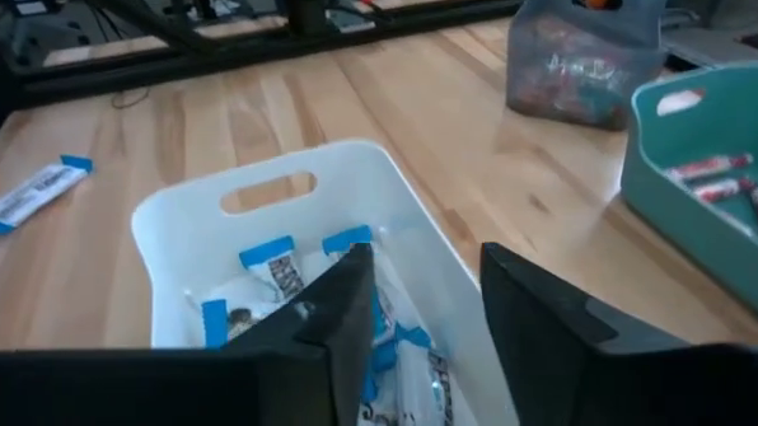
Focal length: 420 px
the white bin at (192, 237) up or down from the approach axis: down
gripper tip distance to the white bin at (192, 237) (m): 0.181
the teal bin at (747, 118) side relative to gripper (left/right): right
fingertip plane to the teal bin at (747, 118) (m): 0.223
